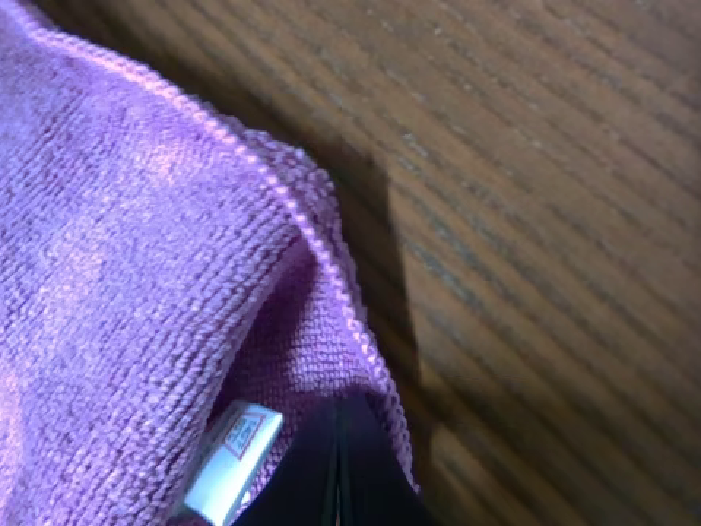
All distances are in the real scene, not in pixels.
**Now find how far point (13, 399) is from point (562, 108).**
136 mm

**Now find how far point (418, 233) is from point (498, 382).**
35 mm

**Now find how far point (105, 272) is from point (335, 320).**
52 mm

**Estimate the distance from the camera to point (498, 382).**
97 mm

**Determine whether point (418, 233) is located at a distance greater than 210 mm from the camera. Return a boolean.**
False

